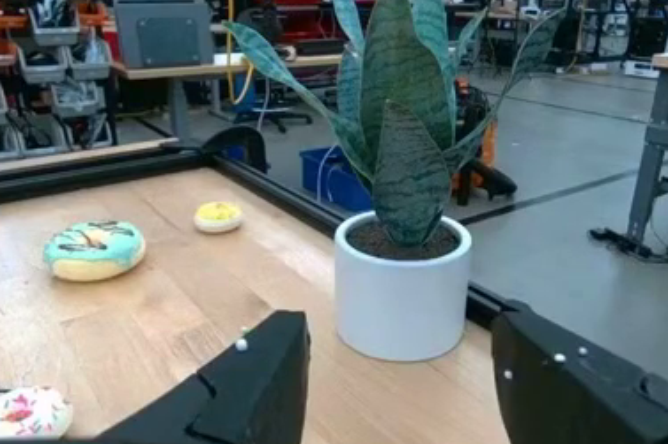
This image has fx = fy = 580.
[request] Camera's-eye view: which sideways move, left or right, would carry the gripper clear of the green donut at column 96, row 250?
[A] right [B] left
[reply] A
[request] To tow the green donut at column 96, row 250 closer to the centre of the photo, which side of it should the rope be tied to, left or right?
[A] right [B] left
[reply] A
